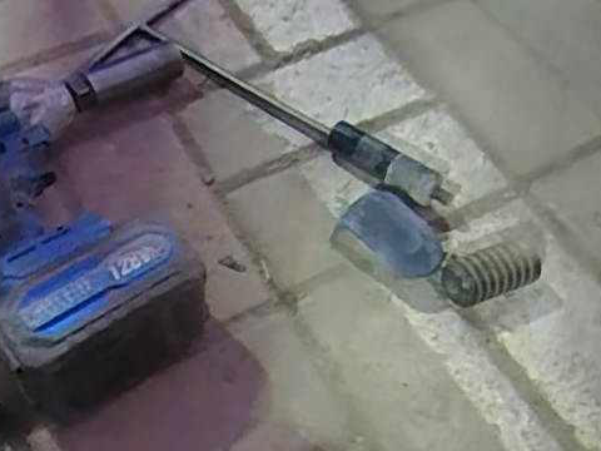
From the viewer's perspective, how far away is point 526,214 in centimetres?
52.7

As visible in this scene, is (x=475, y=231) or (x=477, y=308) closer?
(x=477, y=308)

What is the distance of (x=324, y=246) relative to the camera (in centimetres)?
49.6

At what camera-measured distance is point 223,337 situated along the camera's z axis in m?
0.456

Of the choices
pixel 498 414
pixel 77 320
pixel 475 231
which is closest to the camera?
pixel 77 320

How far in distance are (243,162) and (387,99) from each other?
0.415ft

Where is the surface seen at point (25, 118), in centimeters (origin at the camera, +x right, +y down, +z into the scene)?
(-19.1, -7.5, 48.9)

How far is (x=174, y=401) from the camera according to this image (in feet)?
1.405

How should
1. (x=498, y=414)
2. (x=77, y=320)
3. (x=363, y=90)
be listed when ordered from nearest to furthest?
(x=77, y=320), (x=498, y=414), (x=363, y=90)

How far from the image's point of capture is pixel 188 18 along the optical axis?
0.645 metres

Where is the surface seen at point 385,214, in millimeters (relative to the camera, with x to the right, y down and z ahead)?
(56, -7, 478)

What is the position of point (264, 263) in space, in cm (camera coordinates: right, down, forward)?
(-2.4, 2.6, 48.4)

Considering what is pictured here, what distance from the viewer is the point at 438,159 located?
0.537m

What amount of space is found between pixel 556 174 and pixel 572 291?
0.357 feet

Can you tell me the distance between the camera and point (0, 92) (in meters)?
0.493

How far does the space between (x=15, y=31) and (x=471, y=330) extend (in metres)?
0.465

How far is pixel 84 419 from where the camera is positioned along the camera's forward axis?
16.45 inches

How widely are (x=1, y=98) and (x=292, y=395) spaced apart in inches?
11.23

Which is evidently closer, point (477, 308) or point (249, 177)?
point (477, 308)

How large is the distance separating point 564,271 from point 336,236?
157 mm

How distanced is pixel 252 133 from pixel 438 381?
245 millimetres

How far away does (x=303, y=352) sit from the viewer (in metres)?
0.450

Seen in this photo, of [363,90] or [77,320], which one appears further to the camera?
[363,90]
